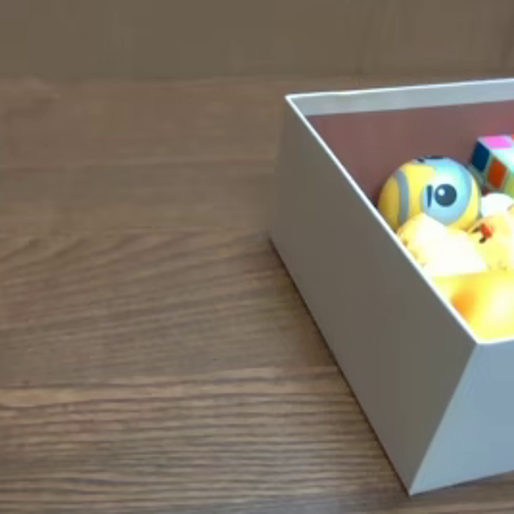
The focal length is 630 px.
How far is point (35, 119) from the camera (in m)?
0.50
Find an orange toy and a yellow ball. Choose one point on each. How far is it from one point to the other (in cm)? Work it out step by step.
Orange toy: at (509, 303), depth ~ 25.9 cm
Yellow ball: at (432, 188), depth ~ 34.4 cm
Offset in the image plane ~ 6.7 cm
Depth offset = 34.4 - 25.9 = 8.5 cm
Straight-line distance = sqrt(offset in the image plane**2 + depth offset**2) = sqrt(6.7**2 + 8.5**2) = 10.8 cm
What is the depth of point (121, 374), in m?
0.30
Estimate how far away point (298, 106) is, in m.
0.33
